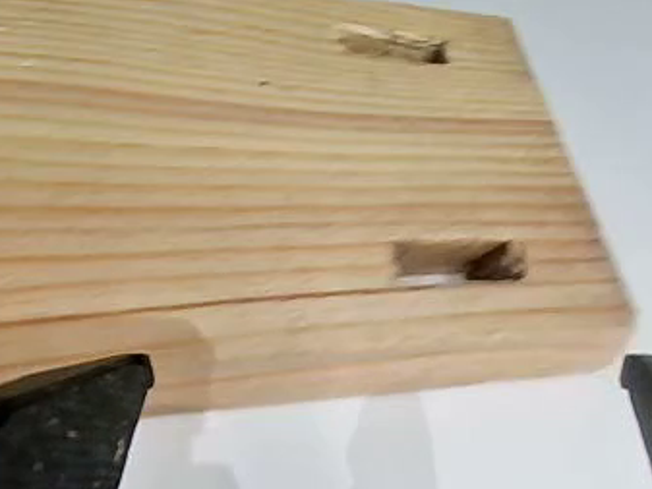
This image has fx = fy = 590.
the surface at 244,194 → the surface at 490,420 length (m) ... 0.08
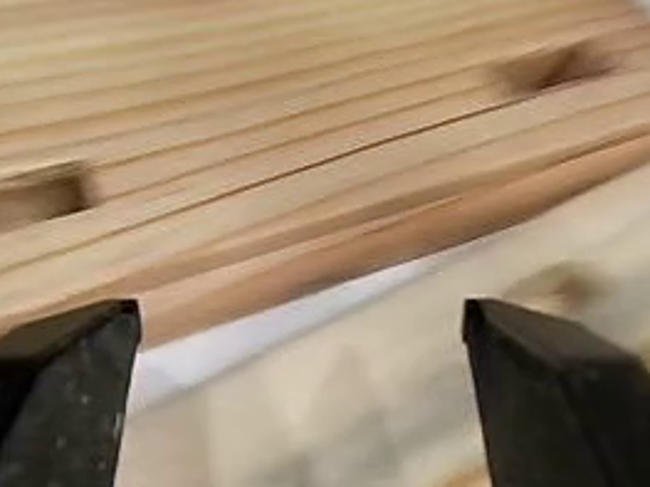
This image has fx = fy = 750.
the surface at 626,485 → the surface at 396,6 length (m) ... 0.14
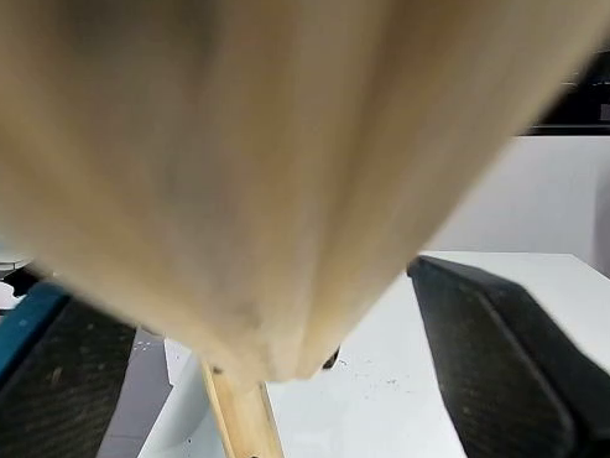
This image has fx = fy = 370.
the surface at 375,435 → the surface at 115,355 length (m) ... 0.40
